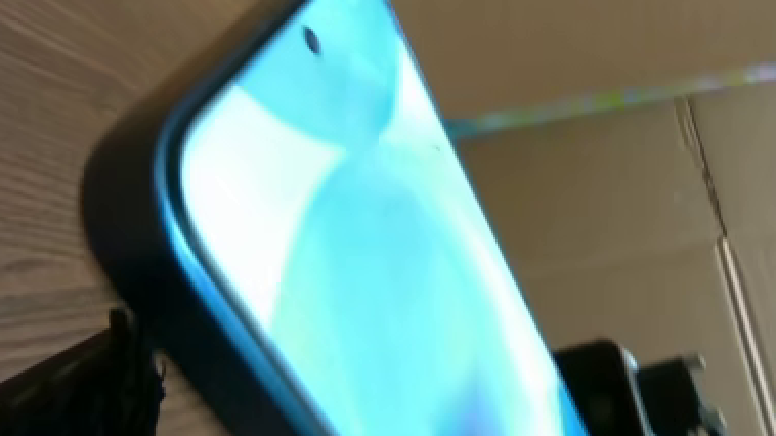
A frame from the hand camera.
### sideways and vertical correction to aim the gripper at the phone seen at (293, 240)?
left by 1.6 cm and up by 3.5 cm

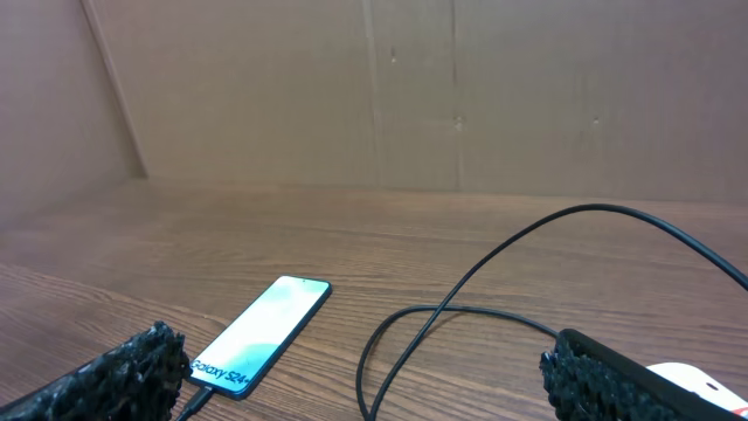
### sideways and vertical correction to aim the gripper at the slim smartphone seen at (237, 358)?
left by 12.4 cm and down by 20.0 cm

